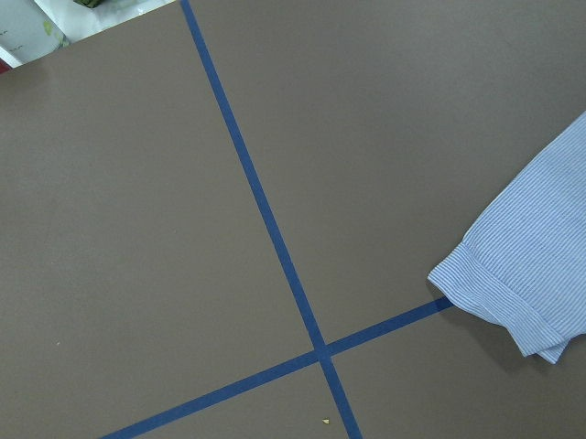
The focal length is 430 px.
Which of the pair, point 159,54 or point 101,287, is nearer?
point 101,287

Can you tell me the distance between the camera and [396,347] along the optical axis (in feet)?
1.172

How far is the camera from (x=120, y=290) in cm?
39.5

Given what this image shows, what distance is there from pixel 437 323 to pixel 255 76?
0.966ft

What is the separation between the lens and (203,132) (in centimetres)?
42.6

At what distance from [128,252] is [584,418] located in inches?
16.13

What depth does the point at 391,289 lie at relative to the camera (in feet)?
1.213

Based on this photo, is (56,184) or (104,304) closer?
(104,304)

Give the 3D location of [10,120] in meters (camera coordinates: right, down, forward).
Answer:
(-0.303, -0.109, 0.454)

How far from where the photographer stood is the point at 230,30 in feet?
1.484

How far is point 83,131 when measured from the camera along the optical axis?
0.441 meters

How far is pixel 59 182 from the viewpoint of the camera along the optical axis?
429 mm

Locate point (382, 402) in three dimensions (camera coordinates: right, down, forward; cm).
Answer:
(7.3, 14.8, 34.8)

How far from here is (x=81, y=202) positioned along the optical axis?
1.381ft

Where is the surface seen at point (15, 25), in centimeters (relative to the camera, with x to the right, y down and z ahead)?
(-33.3, -23.6, 50.5)

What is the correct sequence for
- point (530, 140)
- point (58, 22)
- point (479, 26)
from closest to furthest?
1. point (530, 140)
2. point (479, 26)
3. point (58, 22)

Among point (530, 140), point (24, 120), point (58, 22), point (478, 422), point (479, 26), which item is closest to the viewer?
point (478, 422)

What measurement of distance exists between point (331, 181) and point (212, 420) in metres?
0.234

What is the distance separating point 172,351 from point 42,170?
23.2 centimetres

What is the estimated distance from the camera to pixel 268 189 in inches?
15.90

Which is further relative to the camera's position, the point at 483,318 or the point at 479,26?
the point at 479,26

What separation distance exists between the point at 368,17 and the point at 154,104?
238mm

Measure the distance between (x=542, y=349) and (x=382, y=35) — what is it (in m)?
0.324
